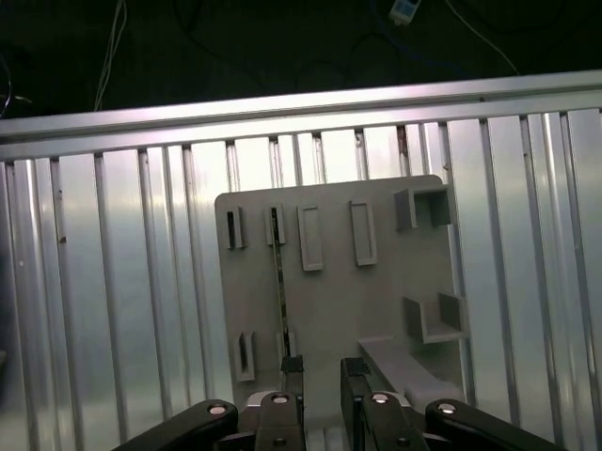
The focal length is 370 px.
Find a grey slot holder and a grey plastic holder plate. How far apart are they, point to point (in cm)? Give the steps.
Grey slot holder: at (437, 321), depth ≈ 33.1 cm
Grey plastic holder plate: at (352, 267), depth ≈ 33.3 cm
Difference in the image plane ≈ 9.0 cm
Depth difference = 33.3 - 33.1 = 0.2 cm
Straight-line distance = √(difference in the image plane² + depth difference²) = √(9.0² + 0.2²) = 9.0 cm
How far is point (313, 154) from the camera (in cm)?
34.4
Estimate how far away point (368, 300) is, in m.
0.33
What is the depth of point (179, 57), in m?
1.17
